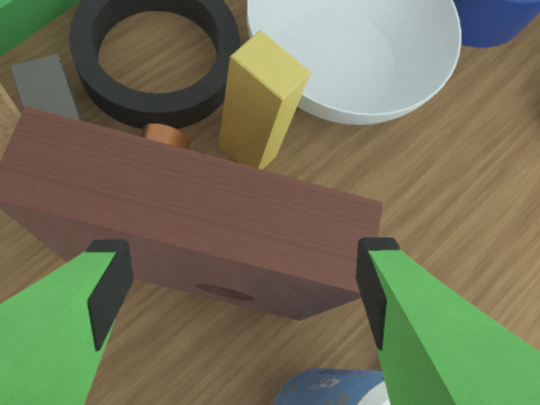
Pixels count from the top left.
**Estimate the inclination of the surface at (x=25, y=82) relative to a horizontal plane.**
0 degrees

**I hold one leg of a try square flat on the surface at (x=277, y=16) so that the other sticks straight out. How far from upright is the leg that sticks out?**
46 degrees

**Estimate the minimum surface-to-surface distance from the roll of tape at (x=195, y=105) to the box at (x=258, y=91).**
1.8 cm

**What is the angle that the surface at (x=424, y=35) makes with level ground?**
58 degrees

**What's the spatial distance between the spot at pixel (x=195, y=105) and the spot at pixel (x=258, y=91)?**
7.5 cm

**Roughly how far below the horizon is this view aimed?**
70 degrees

